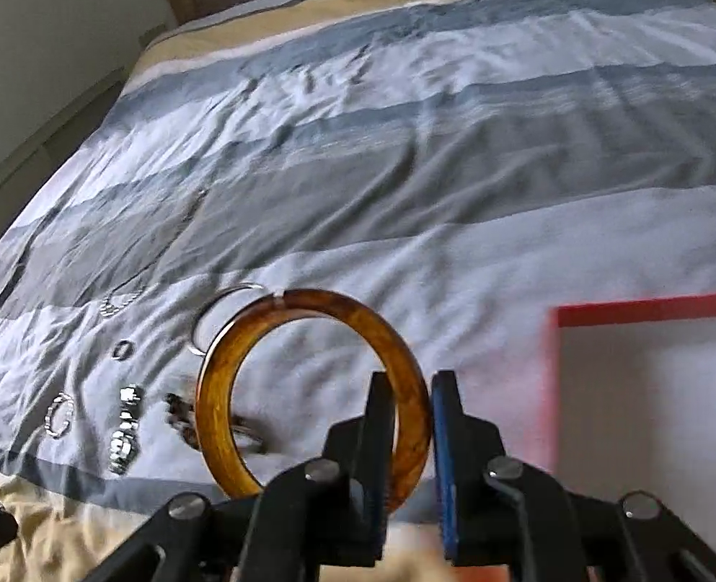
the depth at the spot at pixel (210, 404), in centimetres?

13.0 centimetres.

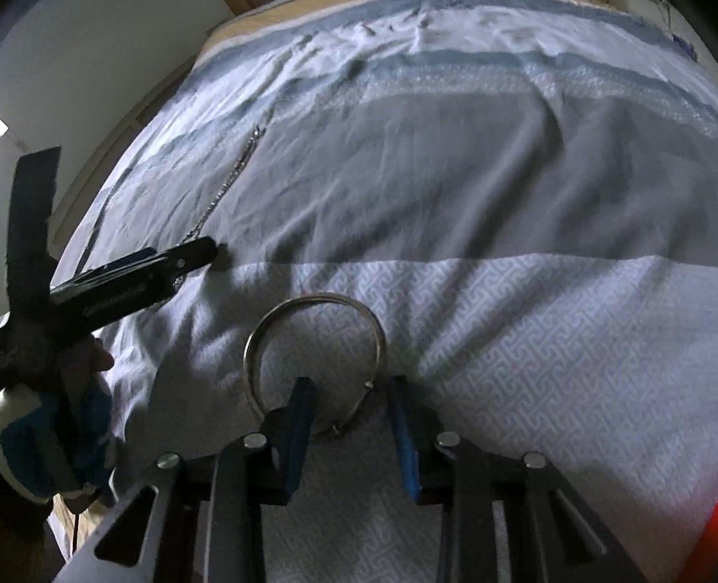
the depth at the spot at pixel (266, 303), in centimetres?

14.4 centimetres.

